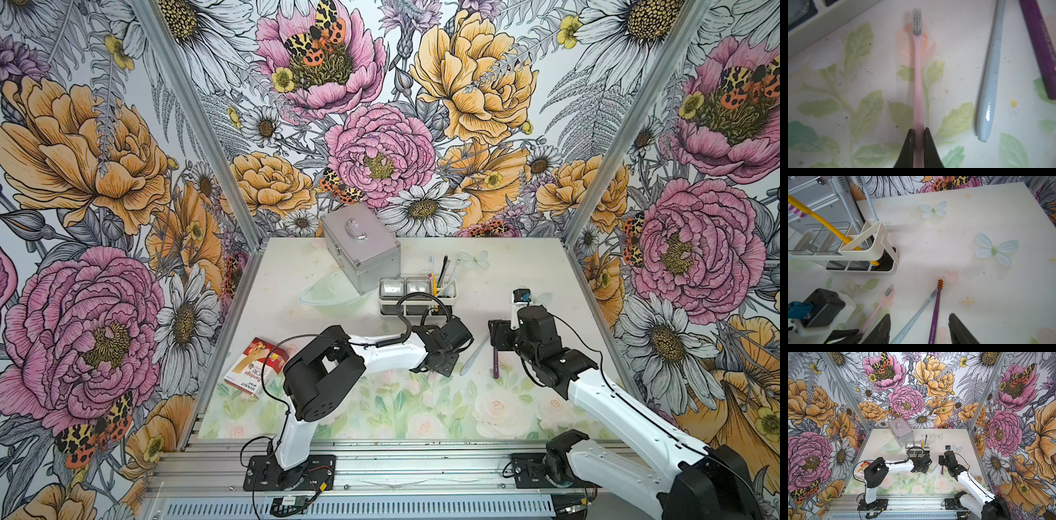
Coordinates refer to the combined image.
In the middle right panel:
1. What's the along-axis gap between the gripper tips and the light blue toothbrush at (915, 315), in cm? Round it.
8cm
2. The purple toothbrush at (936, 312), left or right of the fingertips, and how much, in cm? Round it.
4cm to the right
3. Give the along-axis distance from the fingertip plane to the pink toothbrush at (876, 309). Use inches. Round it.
4in
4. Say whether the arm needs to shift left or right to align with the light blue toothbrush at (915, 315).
left
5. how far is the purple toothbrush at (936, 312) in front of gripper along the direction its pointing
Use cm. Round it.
8cm
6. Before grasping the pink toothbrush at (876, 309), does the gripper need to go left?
yes
